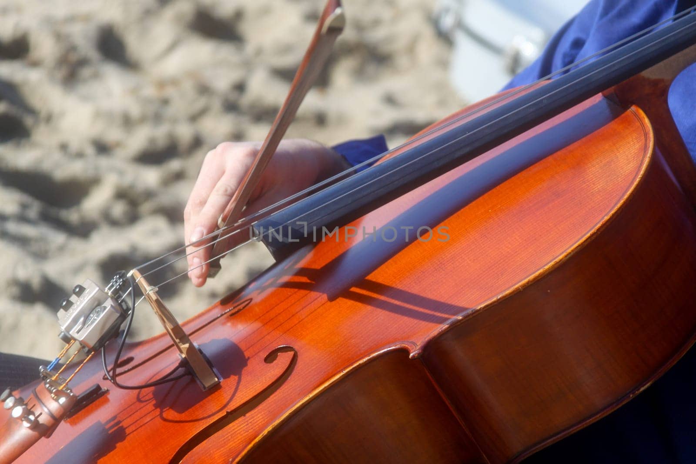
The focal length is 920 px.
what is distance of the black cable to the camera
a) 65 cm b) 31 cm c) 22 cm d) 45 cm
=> a)
